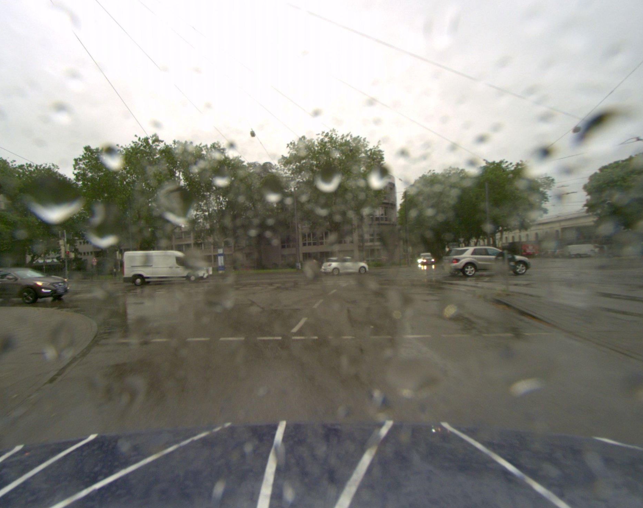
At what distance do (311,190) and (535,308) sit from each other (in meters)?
40.5

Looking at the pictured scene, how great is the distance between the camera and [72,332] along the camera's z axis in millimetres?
7234

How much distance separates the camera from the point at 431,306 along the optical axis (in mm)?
9770

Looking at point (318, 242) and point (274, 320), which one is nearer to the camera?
point (274, 320)

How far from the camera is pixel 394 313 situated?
9067 mm

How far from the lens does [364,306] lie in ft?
33.7

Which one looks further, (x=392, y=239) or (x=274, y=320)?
(x=392, y=239)

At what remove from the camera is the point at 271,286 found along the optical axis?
17756mm

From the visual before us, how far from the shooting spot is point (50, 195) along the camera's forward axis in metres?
57.2

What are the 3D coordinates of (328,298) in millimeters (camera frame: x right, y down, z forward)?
(171, 1734, 12277)

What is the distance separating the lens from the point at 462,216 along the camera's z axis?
242 ft

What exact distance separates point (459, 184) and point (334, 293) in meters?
59.1

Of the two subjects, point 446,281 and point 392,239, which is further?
point 392,239

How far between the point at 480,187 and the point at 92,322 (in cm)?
7235

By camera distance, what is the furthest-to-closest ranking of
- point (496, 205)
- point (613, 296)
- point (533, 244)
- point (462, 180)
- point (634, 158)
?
point (533, 244), point (496, 205), point (462, 180), point (634, 158), point (613, 296)

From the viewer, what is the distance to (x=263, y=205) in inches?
2002

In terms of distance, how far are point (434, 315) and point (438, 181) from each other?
74.6 metres

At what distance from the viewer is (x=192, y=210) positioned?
43.9 meters

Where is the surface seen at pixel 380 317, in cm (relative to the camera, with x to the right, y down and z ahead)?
(149, 169, 861)

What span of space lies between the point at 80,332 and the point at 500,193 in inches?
2677

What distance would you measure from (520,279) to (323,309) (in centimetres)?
1276

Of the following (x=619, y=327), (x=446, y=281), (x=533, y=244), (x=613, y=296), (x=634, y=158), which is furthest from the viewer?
(x=533, y=244)

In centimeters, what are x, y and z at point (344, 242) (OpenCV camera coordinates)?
(390, -216, 6179)
